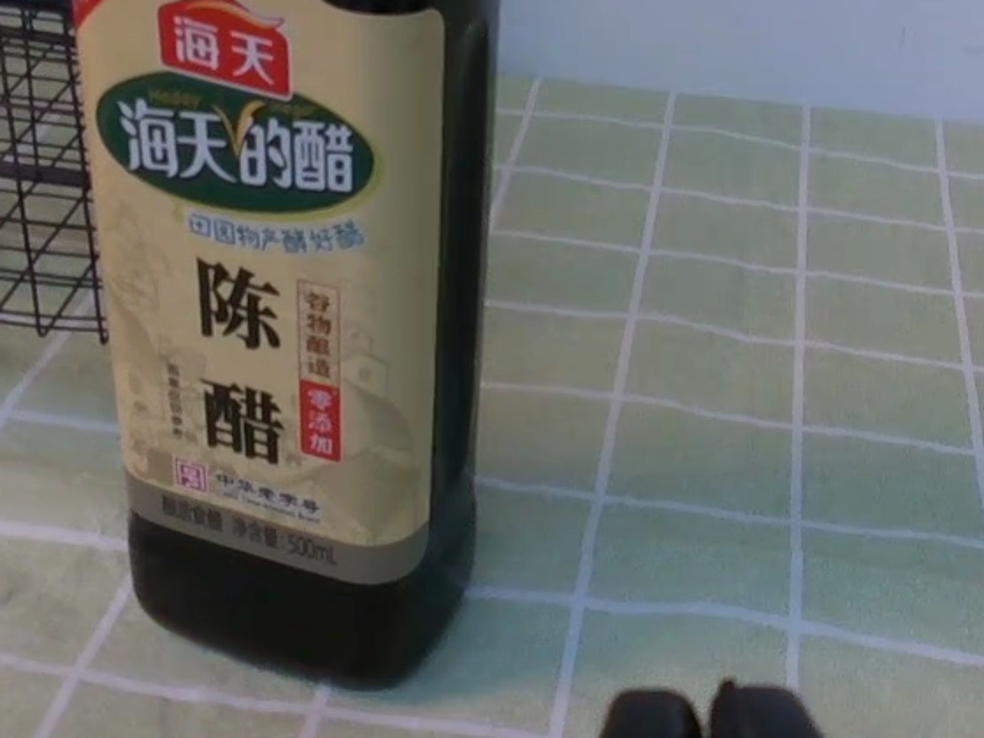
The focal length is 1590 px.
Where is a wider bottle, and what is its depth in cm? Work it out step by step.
Position in the image: (278, 262)
Edge pixels: (90, 209), (487, 209)
Span in pixels = 487 - 90 = 397 px
Physical span ≈ 7.0 cm
Distance = focal length * physical span / span in pixels = 1590 * 7.0 / 397 = 28.0 cm
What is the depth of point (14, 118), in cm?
51.0
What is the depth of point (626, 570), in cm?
37.9
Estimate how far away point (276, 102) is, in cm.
25.8
